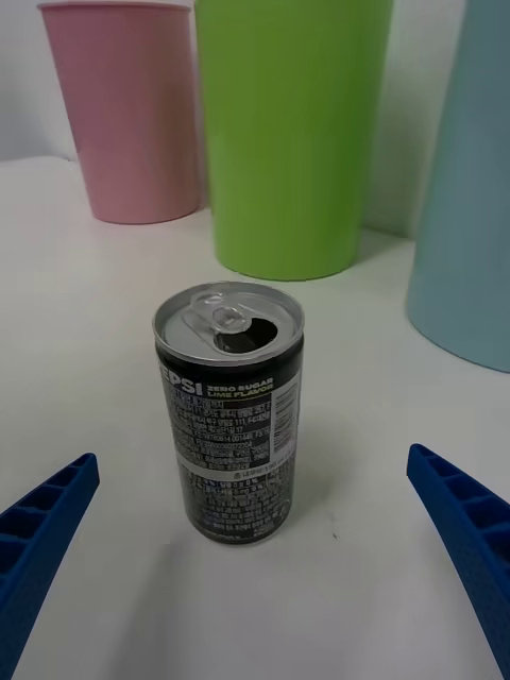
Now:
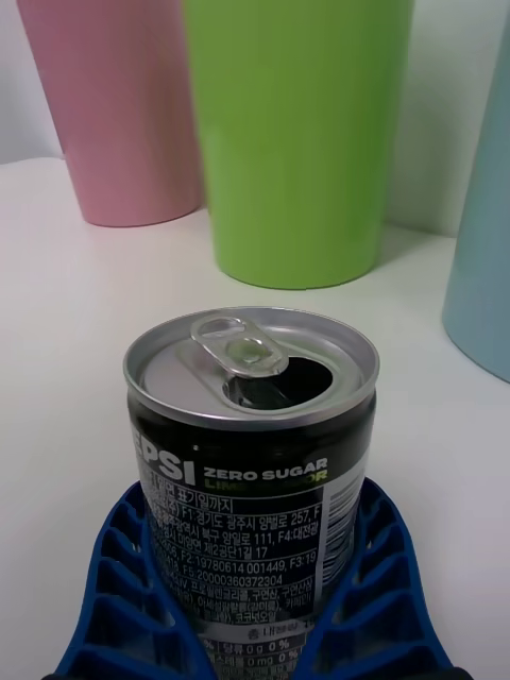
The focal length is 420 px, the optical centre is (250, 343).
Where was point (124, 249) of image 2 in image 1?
[133, 243]
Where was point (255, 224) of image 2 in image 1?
[251, 224]
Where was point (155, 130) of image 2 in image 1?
[163, 138]
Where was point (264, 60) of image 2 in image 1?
[263, 90]
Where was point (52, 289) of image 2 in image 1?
[71, 275]
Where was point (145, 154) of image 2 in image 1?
[153, 160]
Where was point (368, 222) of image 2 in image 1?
[346, 225]
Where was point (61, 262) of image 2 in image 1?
[76, 253]
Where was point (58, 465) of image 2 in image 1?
[94, 408]
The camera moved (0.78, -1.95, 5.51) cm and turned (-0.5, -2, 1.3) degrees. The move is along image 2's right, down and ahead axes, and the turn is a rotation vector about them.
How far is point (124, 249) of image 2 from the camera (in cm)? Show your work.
Match in image 1: (133, 243)
Lens distortion: small
With the camera's turn undone = (133, 243) rotated by (0.5, 2, -1.3) degrees = (146, 243)
Parallax in x = 146 − 124 = 22 px
Pixels from centre = 146 − 250 = -104 px
Depth = (focal length × move right − pixels from centre × move ahead) ÷ parallax = (420 × 0.78 − (-104) × 5.51) ÷ 22 = (327.6 − (-573.04)) ÷ 22 = 900.64 ÷ 22 = 40.9 cm
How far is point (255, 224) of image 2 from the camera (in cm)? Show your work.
Match in image 1: (251, 224)
Lens distortion: small
With the camera's turn undone = (251, 224) rotated by (0.5, 2, -1.3) degrees = (263, 220)
Parallax in x = 263 − 255 = 8 px, too small to triangulate
Estimated depth ≈ 30.4 cm
